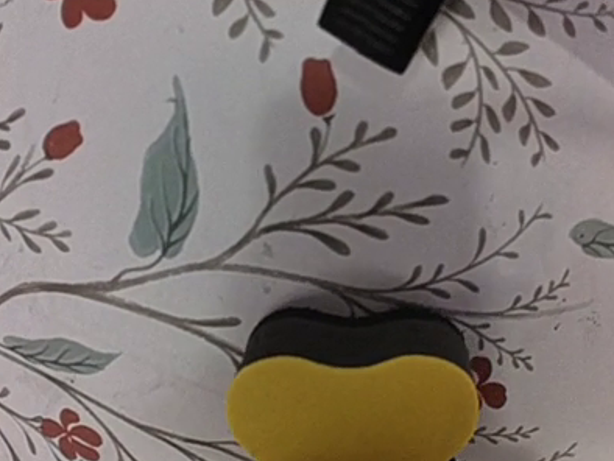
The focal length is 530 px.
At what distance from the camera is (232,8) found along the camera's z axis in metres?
0.084

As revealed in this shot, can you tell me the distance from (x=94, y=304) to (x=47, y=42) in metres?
0.051

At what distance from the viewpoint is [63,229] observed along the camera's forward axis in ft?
0.317

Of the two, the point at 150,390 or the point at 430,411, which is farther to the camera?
the point at 150,390

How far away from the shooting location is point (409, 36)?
5.9cm

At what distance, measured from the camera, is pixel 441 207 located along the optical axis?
0.288 ft

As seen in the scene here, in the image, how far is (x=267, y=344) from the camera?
0.261 feet

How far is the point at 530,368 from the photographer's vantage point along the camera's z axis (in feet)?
0.305

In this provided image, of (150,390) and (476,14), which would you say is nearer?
(476,14)

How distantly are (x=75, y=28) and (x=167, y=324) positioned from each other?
0.058 meters

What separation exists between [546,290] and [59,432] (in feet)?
0.357

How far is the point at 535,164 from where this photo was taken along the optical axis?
84 mm

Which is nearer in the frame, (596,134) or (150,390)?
(596,134)

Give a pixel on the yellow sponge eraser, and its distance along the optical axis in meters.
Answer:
(354, 430), 0.076 meters

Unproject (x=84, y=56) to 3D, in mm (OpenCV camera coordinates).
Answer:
(-41, -31, 88)

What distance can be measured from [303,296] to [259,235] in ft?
0.044

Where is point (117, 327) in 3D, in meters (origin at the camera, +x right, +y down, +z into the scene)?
(-0.038, 0.019, 0.100)

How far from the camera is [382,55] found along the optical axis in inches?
2.46
